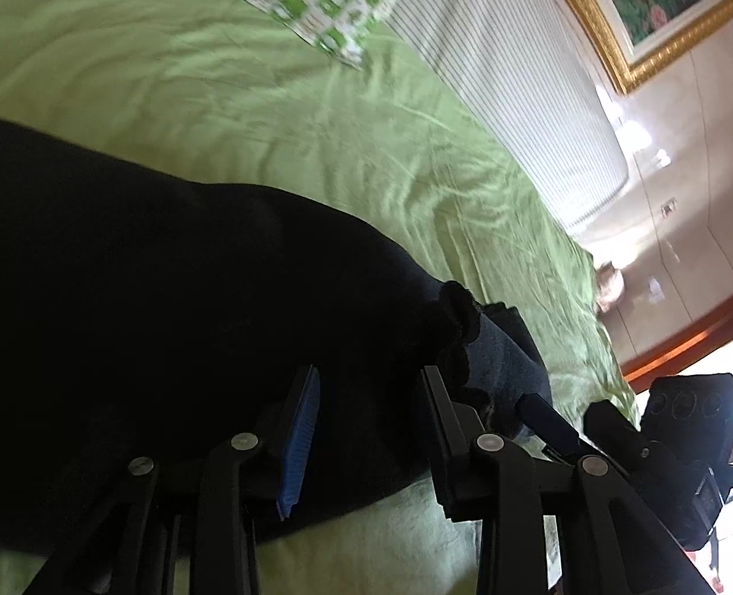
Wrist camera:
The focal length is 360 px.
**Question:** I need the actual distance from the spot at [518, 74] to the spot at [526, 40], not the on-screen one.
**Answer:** Approx. 7.2 centimeters.

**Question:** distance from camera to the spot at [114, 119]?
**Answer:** Approx. 14.0 centimeters.

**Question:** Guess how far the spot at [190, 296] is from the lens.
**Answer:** Approx. 11.4 centimeters.

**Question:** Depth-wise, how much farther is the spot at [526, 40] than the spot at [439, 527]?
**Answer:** Approx. 28.2 centimeters.

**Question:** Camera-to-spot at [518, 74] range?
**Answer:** Approx. 51.9 centimeters.

